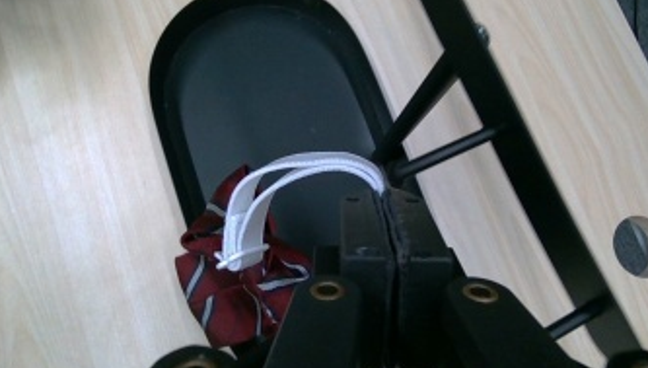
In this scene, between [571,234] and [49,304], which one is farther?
[49,304]

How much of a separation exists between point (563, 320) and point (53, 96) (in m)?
0.34

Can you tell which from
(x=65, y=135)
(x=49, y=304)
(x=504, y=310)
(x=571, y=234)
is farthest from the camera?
(x=65, y=135)

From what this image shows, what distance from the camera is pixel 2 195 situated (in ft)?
0.97

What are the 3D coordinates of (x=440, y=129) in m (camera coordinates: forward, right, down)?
(0.332, 0.092, -0.043)

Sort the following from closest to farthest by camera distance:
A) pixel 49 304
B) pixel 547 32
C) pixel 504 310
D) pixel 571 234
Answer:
1. pixel 504 310
2. pixel 571 234
3. pixel 49 304
4. pixel 547 32

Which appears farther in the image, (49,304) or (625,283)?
(625,283)

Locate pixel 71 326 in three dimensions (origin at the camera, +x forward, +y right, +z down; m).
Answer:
(0.284, -0.168, 0.095)

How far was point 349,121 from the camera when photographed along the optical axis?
324 millimetres

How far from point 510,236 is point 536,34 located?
0.18 metres

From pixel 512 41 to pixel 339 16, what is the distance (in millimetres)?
152

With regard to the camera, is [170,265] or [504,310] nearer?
[504,310]

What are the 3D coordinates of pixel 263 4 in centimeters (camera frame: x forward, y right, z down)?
(32.9, -4.6, -13.8)

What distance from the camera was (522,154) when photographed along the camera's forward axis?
0.434 feet

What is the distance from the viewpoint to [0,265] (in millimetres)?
288

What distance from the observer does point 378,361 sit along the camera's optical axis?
0.08 metres

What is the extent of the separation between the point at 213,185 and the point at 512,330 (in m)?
0.27

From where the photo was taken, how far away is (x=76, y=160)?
0.30 metres

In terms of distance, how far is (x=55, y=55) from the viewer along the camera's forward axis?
31.9 cm

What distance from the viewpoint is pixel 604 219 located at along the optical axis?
328mm

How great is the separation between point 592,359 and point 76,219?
1.270 ft

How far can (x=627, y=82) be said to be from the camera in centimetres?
35.5

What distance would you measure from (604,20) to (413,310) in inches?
15.94
